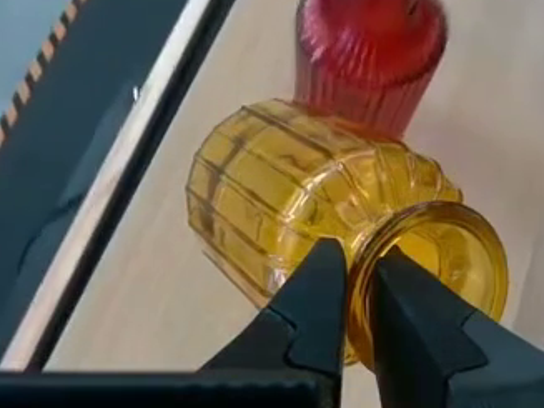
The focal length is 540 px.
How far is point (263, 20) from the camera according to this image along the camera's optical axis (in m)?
0.300

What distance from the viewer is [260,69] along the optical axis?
29.3cm

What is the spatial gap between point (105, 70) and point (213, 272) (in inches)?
50.24

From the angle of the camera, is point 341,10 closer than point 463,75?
Yes

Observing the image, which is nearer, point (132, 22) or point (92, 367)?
point (92, 367)

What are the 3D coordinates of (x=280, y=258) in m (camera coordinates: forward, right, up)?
(0.118, 0.002, -0.012)

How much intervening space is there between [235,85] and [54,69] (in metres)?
1.292

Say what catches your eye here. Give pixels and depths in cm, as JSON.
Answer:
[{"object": "red vase", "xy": [370, 22], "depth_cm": 18.3}, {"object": "yellow vase", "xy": [333, 208], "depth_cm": 11.6}]

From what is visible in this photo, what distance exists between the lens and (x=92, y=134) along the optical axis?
1.369 m

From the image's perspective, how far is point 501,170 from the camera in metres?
0.271

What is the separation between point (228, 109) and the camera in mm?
288

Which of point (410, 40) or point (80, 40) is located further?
point (80, 40)

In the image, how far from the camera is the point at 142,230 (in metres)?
0.273

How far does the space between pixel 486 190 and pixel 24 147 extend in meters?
1.323

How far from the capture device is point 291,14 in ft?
0.987

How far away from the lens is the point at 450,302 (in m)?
0.076

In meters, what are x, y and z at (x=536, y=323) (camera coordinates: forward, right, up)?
(0.390, 0.196, -0.089)
